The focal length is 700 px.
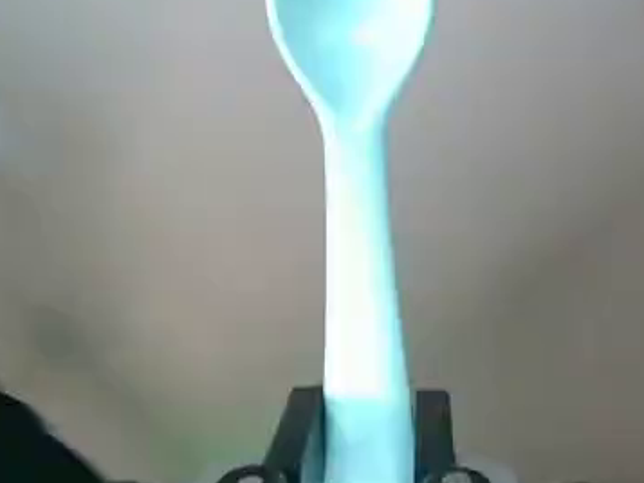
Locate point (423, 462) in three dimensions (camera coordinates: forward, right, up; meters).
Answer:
(0.119, 0.017, -0.037)

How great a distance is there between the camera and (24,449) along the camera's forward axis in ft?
2.967

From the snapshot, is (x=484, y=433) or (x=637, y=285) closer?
(x=637, y=285)

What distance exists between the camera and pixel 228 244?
462 mm

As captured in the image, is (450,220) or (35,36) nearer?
(450,220)

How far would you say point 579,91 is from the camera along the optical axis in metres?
0.279

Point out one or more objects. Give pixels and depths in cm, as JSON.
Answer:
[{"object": "spoon", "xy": [352, 67], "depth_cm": 14.2}]

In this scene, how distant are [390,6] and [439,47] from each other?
173 mm

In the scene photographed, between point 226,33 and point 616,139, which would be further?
point 226,33

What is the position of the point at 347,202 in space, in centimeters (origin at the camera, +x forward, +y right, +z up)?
(14.4, 0.5, 0.8)

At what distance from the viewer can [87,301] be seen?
60.2 centimetres

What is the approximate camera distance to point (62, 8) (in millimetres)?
429

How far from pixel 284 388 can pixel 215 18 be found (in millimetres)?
267

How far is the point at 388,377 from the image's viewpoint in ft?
0.462

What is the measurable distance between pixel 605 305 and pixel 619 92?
11.0 centimetres

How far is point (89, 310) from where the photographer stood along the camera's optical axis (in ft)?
1.998

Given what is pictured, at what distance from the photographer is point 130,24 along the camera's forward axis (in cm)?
40.4

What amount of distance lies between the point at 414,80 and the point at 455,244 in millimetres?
90
